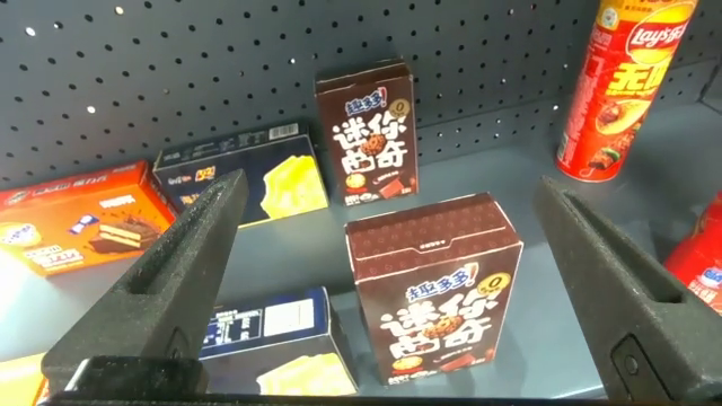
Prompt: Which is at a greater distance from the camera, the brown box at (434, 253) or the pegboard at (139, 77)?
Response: The pegboard, I'd say.

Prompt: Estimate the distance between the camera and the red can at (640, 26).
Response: The red can at (640, 26) sits about 30.0 centimeters away.

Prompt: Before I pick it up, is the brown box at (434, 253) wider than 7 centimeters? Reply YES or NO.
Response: YES

